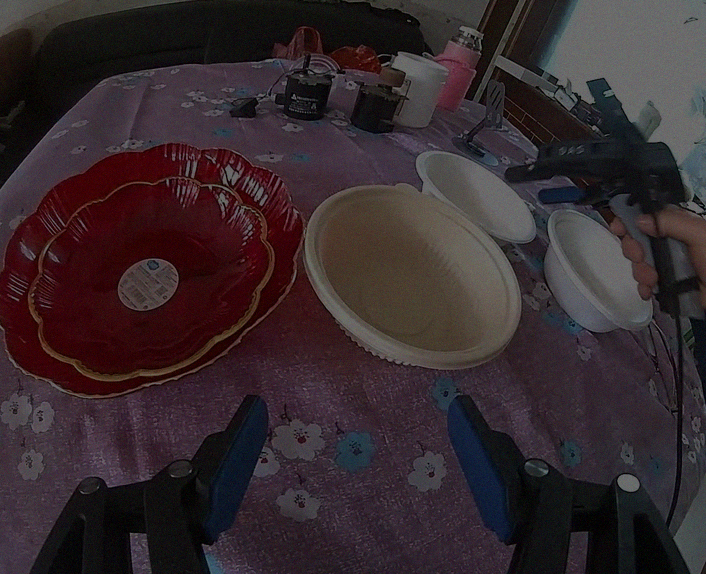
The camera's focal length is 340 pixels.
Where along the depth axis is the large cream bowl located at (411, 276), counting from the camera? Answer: approximately 25.3 centimetres
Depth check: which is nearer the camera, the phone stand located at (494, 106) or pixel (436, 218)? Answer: pixel (436, 218)
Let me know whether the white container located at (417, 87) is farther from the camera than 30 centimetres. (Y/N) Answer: Y
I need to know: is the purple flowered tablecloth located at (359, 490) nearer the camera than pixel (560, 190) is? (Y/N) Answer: Y
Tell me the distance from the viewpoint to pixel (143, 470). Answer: approximately 12.5 centimetres
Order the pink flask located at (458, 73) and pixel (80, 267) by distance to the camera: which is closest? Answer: pixel (80, 267)
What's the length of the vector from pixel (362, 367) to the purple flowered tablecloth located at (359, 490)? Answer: approximately 7.4 centimetres
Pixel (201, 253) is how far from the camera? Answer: approximately 21.7 centimetres
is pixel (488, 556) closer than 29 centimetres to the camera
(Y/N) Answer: Y
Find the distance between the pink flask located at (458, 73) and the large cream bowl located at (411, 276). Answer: approximately 51.0 centimetres
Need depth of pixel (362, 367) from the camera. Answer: approximately 19.9 centimetres
